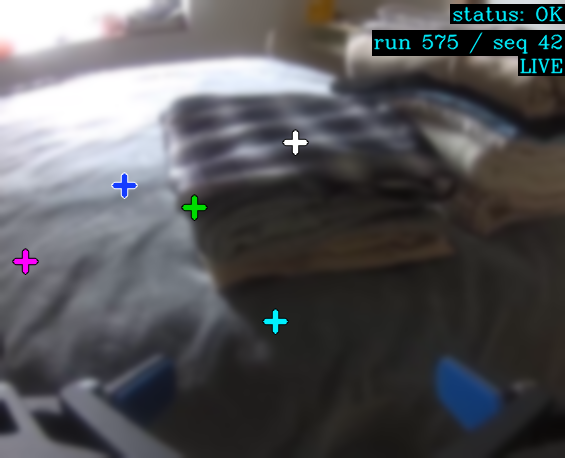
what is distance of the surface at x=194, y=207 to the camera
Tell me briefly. Close to 29.1 cm.
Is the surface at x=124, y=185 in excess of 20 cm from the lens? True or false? True.
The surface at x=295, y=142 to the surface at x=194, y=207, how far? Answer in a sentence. It's about 10.8 cm.
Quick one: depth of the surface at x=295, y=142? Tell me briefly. 34.6 cm from the camera.
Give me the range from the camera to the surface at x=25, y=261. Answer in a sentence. I'd estimate 34.7 cm.
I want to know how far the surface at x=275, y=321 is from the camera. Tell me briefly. Estimated at 29.9 cm.
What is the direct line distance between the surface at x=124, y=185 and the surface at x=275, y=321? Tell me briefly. Best guess: 30.0 cm.
